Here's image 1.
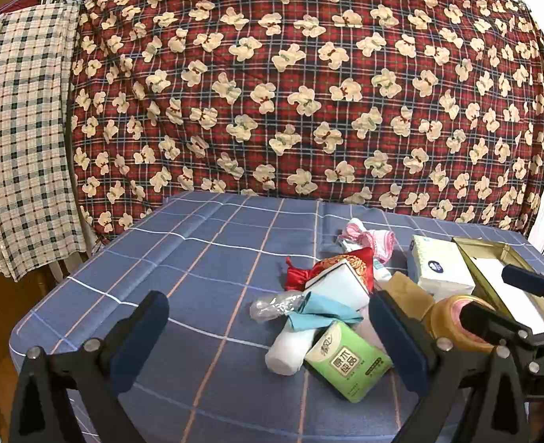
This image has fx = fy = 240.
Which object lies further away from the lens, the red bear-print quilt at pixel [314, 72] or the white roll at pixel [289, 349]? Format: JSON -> {"value": "red bear-print quilt"}
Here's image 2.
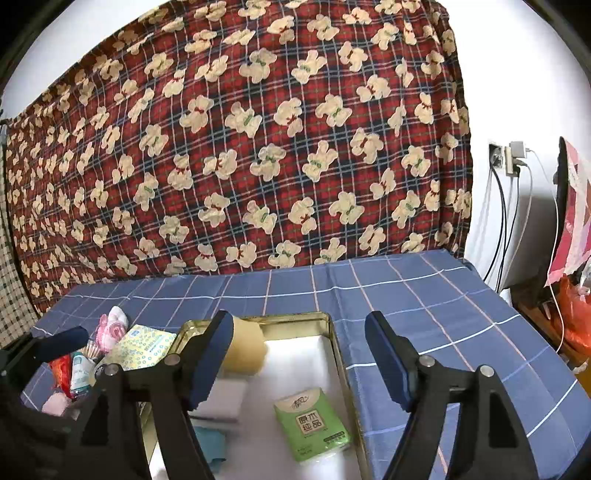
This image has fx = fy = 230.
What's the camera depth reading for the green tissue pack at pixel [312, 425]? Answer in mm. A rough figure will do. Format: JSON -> {"value_mm": 152}
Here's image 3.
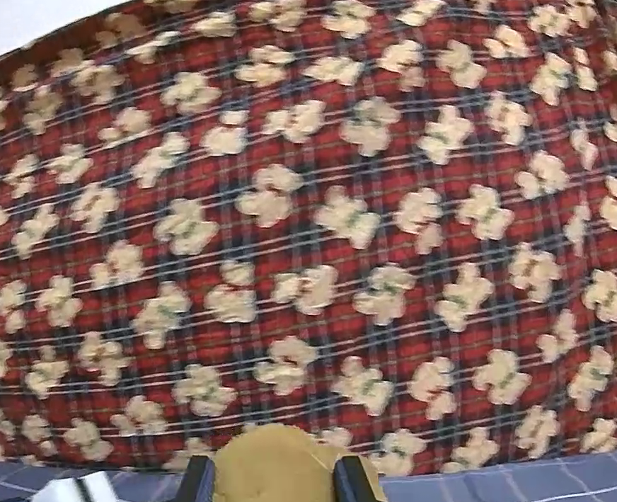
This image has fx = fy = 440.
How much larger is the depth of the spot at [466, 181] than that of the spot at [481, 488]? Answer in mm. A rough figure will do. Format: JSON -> {"value_mm": 110}
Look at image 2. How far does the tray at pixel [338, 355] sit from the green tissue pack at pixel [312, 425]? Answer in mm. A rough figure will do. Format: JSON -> {"value_mm": 82}
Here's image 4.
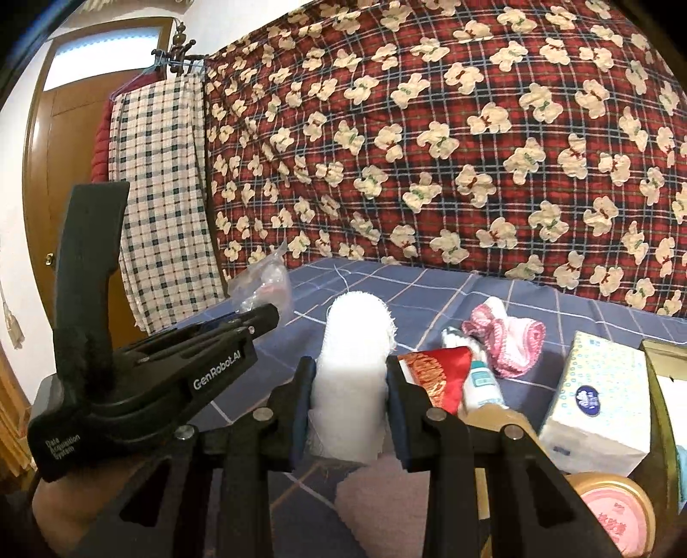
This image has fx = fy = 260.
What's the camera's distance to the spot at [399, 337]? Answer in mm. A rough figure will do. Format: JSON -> {"value_mm": 308}
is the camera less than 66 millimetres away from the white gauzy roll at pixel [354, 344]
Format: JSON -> {"value": false}
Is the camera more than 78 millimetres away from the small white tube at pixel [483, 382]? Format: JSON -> {"value": true}
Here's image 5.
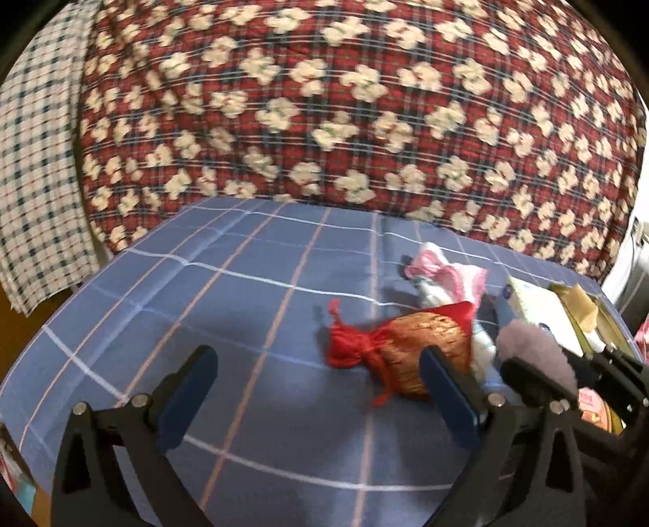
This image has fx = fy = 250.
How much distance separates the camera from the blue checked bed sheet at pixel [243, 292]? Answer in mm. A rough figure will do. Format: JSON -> {"value_mm": 252}
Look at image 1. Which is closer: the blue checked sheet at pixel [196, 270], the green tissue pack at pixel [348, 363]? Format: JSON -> {"value": "green tissue pack"}
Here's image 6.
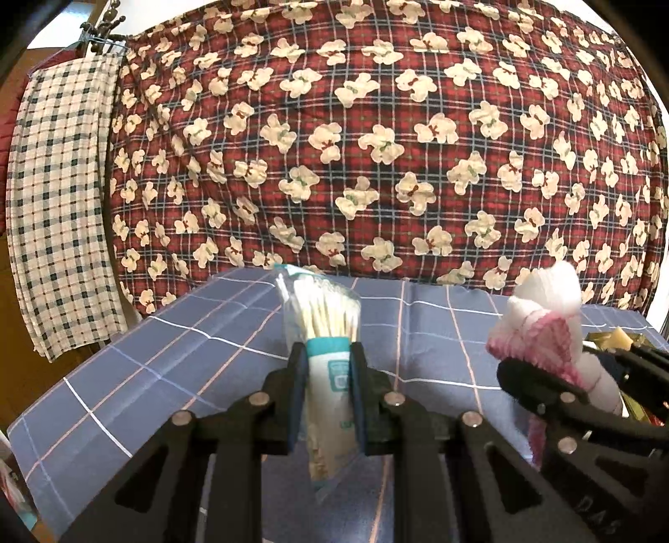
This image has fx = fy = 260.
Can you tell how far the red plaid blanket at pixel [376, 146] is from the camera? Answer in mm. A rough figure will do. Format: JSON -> {"value_mm": 378}
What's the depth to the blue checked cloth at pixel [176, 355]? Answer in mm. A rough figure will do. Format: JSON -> {"value_mm": 255}
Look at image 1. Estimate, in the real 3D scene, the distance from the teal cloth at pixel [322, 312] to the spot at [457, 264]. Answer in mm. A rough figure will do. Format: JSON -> {"value_mm": 237}
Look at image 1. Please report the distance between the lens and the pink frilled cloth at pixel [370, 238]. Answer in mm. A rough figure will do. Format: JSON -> {"value_mm": 364}
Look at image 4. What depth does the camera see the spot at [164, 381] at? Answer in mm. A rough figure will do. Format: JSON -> {"value_mm": 71}
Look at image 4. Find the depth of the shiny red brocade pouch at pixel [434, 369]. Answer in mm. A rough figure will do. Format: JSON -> {"value_mm": 173}
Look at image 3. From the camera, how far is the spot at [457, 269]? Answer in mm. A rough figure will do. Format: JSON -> {"value_mm": 526}
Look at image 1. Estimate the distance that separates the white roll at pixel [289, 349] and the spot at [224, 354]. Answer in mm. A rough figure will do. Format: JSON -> {"value_mm": 67}
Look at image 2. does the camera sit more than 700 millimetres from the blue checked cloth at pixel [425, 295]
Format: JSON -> {"value": false}
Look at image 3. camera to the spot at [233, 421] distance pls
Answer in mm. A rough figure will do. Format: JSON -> {"value_mm": 510}
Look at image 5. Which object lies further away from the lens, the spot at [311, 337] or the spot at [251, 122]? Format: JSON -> {"value": "spot at [251, 122]"}
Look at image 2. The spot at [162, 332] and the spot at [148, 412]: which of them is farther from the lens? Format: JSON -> {"value": "spot at [162, 332]"}
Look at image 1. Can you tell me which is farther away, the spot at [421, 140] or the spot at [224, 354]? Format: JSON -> {"value": "spot at [421, 140]"}
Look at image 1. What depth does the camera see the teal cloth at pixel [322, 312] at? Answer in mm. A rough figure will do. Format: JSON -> {"value_mm": 207}
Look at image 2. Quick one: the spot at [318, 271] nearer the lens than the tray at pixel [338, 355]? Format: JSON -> {"value": false}
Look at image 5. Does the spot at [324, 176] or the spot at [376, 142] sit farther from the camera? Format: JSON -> {"value": "spot at [324, 176]"}
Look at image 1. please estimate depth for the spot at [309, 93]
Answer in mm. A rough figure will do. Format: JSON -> {"value_mm": 497}
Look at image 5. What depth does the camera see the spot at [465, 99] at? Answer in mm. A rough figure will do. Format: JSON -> {"value_mm": 295}
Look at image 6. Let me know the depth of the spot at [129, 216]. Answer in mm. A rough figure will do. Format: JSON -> {"value_mm": 568}
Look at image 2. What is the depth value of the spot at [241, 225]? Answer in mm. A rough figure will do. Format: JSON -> {"value_mm": 471}
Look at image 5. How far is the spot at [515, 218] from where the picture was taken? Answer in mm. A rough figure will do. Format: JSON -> {"value_mm": 420}
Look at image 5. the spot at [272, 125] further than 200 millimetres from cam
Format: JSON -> {"value": true}
